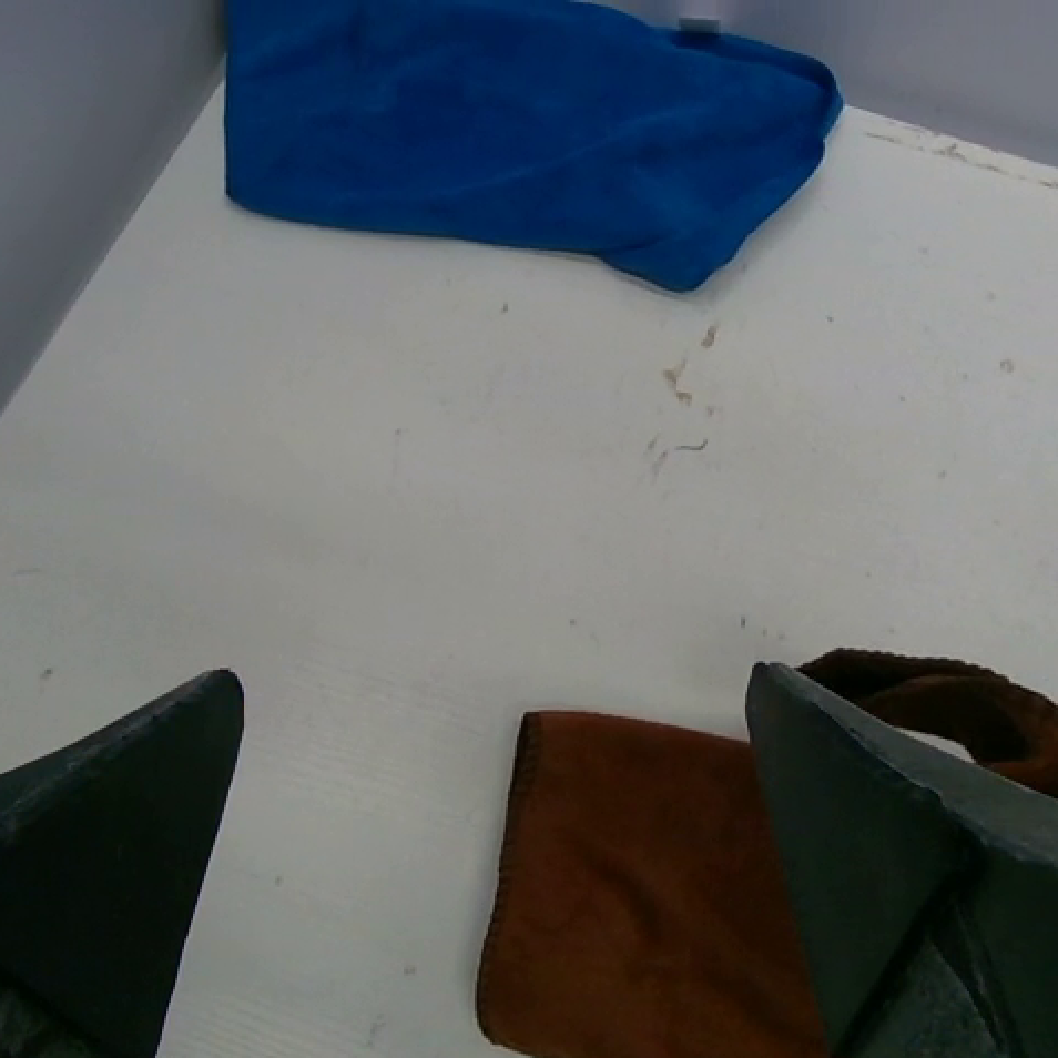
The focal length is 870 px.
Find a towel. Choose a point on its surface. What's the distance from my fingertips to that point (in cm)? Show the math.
Where the fingertips would meet: at (496, 682), depth ≈ 14.8 cm
Towel: at (526, 123), depth ≈ 46.8 cm
Forward = object depth − fingertip depth = 46.8 − 14.8 = 32.0 cm
Right of the fingertips ≈ -0.2 cm
Down from the fingertips ≈ -25.1 cm
Straight-line distance = √(forward² + right² + down²) = √(32.0² + (-0.2)² + (-25.1)²) = 40.7 cm
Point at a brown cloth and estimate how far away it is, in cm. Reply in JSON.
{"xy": [642, 941], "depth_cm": 32.9}
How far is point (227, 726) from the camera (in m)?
0.141
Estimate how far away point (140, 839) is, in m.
0.109
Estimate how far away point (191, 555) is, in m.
0.381
